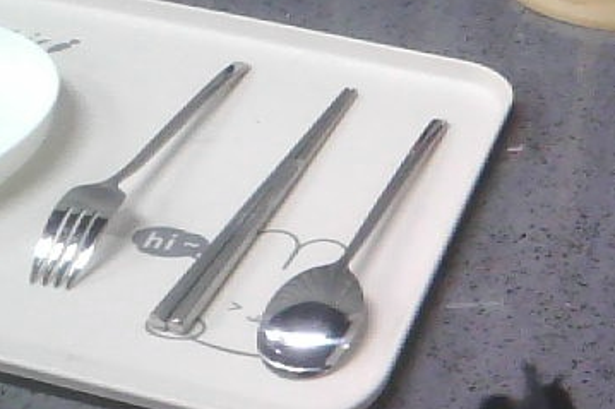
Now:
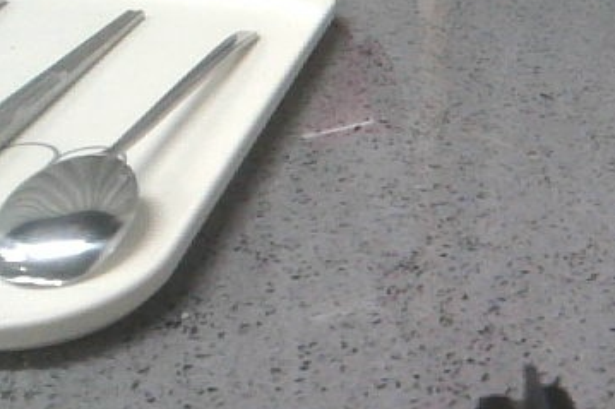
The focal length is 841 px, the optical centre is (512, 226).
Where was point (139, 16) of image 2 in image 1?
[354, 94]
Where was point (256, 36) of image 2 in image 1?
[447, 126]
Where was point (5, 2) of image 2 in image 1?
[250, 69]
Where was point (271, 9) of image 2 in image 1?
[459, 95]
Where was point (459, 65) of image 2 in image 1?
[612, 169]
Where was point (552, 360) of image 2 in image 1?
out of view
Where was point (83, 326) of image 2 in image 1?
out of view
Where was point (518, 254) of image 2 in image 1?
out of view
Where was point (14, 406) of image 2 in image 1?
out of view
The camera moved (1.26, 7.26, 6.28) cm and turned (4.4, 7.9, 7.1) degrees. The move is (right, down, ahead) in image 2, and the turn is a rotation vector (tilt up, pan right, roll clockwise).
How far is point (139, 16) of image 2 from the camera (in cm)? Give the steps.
In image 1: (354, 94)
Lens distortion: small
With the camera's turn undone = (354, 94) rotated by (-4.4, -7.9, -7.1) degrees = (220, 184)
Parallax in y = 184 - 16 = 168 px
Pixels from centre = 184 - 226 = -42 px
Depth = (focal length · move down - pixels from centre · move ahead) / parallax = (841 · 7.26 - (-42) · 6.28) / 168 = (6105.66 - (-263.76)) / 168 = 6369.42 / 168 = 37.9 cm
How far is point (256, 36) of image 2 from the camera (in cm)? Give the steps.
In image 1: (447, 126)
Lens distortion: small
With the camera's turn undone = (447, 126) rotated by (-4.4, -7.9, -7.1) degrees = (321, 206)
Parallax in y = 206 - 36 = 170 px
Pixels from centre = 206 - 226 = -20 px
Depth = (focal length · move down - pixels from centre · move ahead) / parallax = (841 · 7.26 - (-20) · 6.28) / 170 = (6105.66 - (-125.6)) / 170 = 6231.26 / 170 = 36.7 cm
